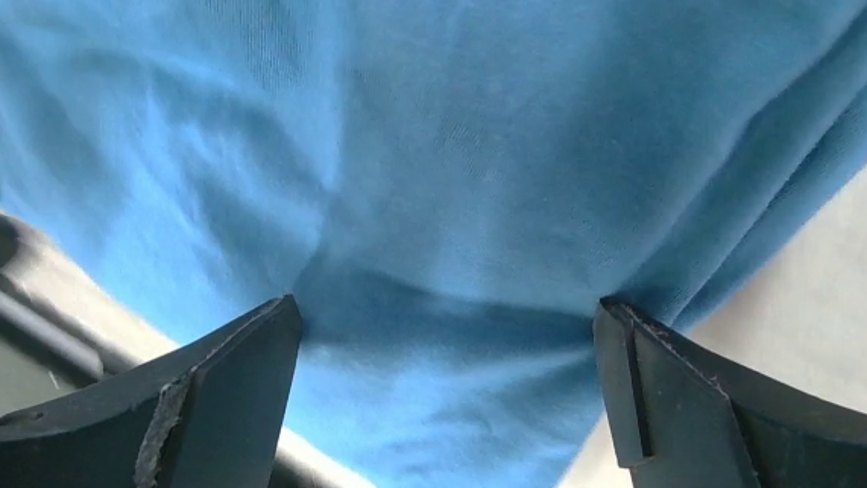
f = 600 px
the cloth located at (450,113) sideways correction	0.1 centimeters to the right.
remaining stroke from the fingertips to the cloth located at (450,113)	2.8 centimeters.
